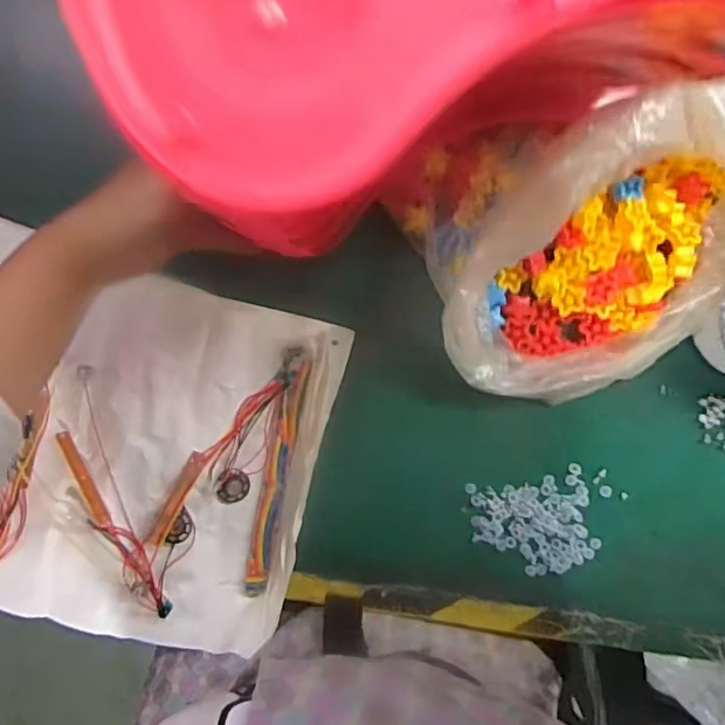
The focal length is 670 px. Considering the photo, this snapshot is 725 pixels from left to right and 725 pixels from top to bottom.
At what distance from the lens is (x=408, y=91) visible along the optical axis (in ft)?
0.645

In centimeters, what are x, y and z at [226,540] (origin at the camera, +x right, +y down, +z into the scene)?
(-11.4, 14.9, 54.9)

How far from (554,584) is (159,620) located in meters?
0.347

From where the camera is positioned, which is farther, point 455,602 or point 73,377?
point 455,602

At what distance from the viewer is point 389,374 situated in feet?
1.861

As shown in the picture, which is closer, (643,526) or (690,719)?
(643,526)

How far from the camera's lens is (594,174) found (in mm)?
456

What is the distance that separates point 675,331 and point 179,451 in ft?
1.351

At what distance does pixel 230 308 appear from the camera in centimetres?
51.7

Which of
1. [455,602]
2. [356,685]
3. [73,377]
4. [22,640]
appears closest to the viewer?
[356,685]

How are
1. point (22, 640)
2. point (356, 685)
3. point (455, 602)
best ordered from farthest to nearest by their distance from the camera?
point (22, 640), point (455, 602), point (356, 685)

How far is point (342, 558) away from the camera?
1.918 feet

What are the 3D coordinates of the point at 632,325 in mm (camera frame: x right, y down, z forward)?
(225, -30, 579)

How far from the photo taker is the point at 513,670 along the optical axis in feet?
1.892

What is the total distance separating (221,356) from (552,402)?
0.279 meters

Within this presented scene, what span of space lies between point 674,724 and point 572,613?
17.28 inches

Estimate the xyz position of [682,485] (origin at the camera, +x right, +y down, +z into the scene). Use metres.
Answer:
(0.289, 0.113, 0.627)

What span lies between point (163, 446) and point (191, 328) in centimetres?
9.8

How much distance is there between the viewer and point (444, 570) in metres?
0.596

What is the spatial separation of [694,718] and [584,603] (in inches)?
17.89

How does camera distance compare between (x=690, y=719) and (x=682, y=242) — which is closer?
(x=682, y=242)

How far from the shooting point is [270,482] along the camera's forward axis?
0.551m

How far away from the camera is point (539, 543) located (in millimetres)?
603
